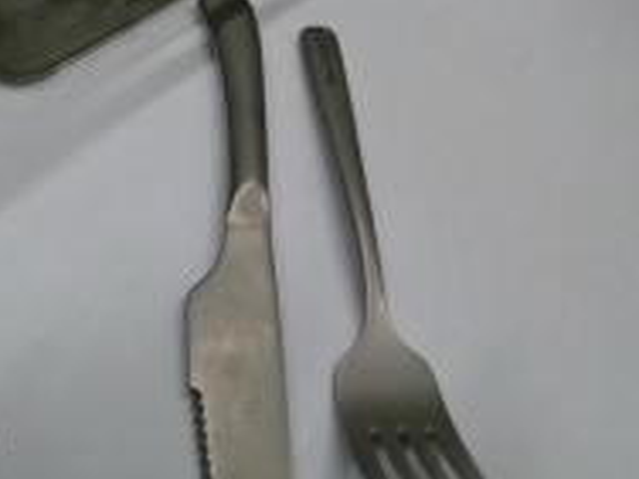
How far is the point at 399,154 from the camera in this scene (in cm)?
22.1

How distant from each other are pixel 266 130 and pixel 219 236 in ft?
0.15

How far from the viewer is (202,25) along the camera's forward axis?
254 mm

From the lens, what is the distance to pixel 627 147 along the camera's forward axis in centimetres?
24.1

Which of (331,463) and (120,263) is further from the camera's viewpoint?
(120,263)

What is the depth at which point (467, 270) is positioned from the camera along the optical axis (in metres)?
0.19

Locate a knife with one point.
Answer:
(243, 368)

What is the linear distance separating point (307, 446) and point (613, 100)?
0.18 meters

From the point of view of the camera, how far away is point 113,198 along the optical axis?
191 millimetres

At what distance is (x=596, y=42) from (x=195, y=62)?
15.3cm

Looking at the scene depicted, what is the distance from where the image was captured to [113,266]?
174 mm

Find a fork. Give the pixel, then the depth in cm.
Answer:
(378, 351), 16.7 cm

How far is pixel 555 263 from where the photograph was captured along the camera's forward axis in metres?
0.20

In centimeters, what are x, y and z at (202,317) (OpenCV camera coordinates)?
(-2.7, 1.8, 16.6)

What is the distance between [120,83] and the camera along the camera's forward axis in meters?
0.23

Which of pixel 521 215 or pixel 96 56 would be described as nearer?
pixel 521 215

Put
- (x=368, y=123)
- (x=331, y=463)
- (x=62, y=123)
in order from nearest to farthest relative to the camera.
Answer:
(x=331, y=463)
(x=62, y=123)
(x=368, y=123)

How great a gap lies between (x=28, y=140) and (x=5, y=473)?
10.1 centimetres

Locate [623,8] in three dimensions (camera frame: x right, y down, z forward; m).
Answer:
(0.123, -0.094, 0.311)
